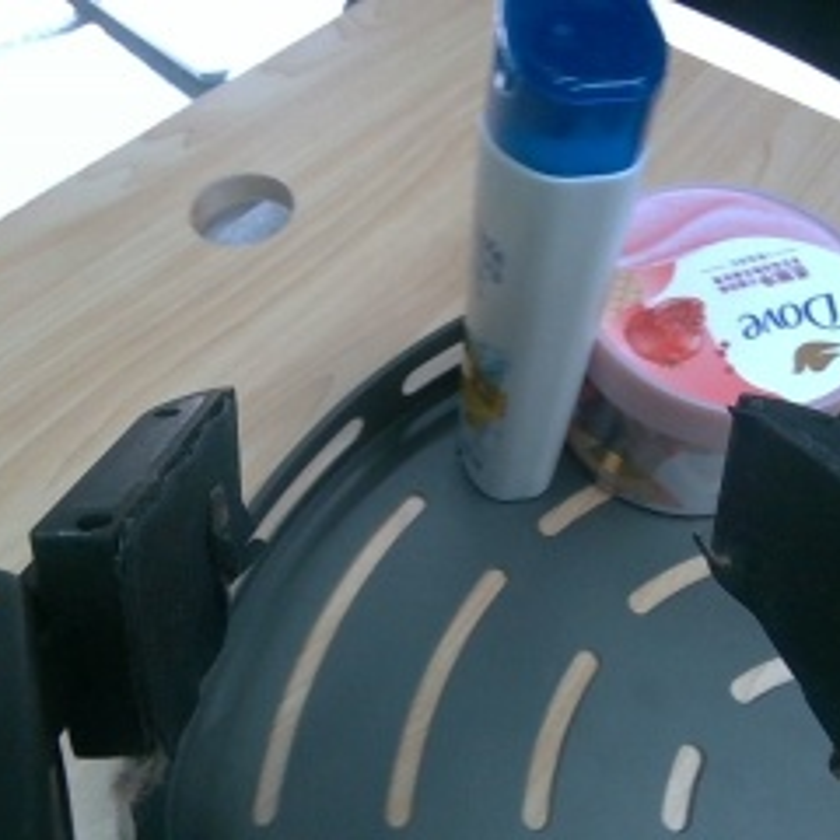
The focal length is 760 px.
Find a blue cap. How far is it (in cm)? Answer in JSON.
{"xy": [575, 92], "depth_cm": 14.2}
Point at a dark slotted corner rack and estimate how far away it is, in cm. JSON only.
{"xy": [460, 684], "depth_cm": 24.3}
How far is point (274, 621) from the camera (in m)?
0.254
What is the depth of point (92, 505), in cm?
7.1
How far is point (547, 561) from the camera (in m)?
0.265
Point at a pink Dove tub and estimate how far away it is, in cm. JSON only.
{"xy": [740, 344], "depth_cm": 22.6}
